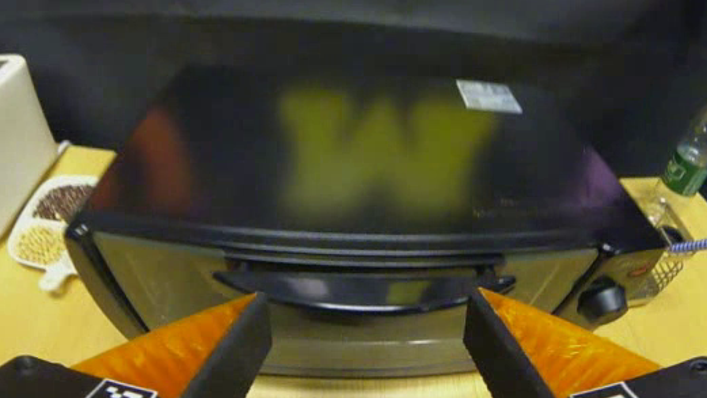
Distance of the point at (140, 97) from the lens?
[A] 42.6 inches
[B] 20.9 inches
[B]
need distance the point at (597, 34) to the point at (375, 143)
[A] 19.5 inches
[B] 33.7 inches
[A]
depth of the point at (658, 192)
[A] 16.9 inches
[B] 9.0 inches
[A]
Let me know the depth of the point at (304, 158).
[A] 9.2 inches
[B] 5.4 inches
[A]
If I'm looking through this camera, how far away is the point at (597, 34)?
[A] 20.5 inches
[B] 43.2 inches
[A]
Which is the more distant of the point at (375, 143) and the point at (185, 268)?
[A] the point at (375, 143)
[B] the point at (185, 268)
[A]
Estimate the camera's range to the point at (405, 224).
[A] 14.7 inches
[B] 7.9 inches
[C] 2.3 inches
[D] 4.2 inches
[B]
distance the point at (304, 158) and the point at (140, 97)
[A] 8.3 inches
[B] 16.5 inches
[B]
